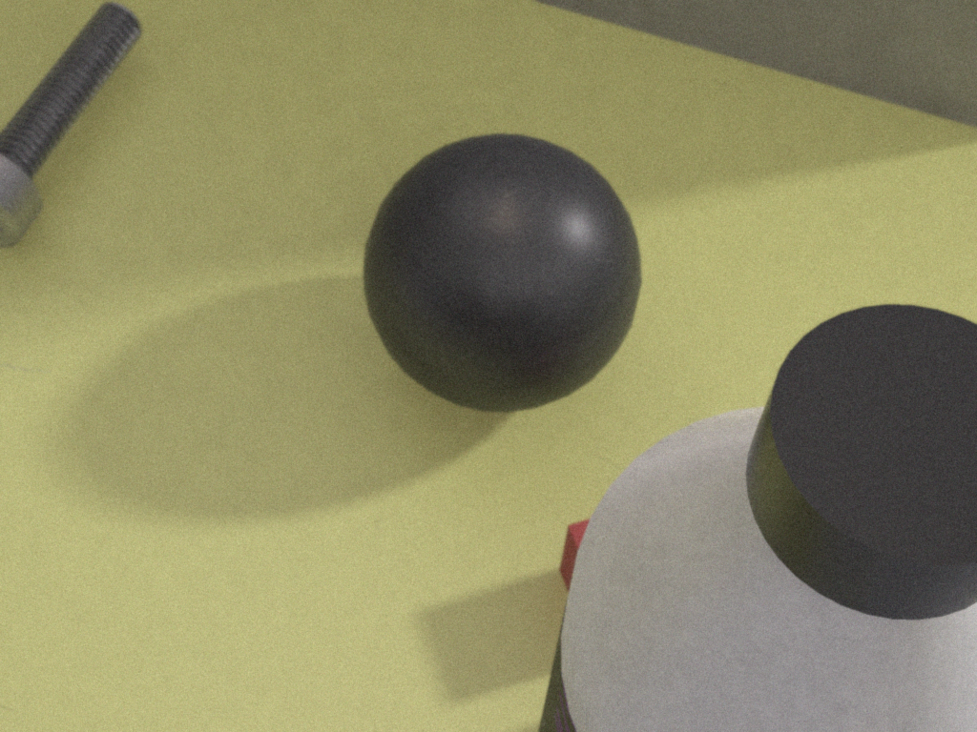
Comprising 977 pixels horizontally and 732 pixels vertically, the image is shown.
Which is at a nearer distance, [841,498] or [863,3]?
[841,498]

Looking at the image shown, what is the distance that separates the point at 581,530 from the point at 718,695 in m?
0.122

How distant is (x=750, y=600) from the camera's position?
166 millimetres

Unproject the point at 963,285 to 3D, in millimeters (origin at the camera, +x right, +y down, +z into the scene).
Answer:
(109, -19, 354)

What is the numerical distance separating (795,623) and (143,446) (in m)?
0.190

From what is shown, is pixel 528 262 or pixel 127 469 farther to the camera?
pixel 127 469

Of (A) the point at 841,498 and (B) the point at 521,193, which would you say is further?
(B) the point at 521,193

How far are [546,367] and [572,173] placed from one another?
38mm

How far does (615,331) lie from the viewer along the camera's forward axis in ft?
0.991

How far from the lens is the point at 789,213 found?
1.191 ft

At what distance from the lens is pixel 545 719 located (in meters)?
0.227

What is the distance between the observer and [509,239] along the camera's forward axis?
0.287 m

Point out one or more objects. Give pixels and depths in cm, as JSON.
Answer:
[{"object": "ball", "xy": [502, 273], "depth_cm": 28.6}]

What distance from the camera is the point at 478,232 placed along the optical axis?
0.943 feet

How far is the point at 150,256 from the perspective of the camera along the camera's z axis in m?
0.348

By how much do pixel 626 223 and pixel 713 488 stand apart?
13.5 centimetres

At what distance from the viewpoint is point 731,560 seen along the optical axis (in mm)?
168

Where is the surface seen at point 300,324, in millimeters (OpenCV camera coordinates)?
(-42, -9, 340)
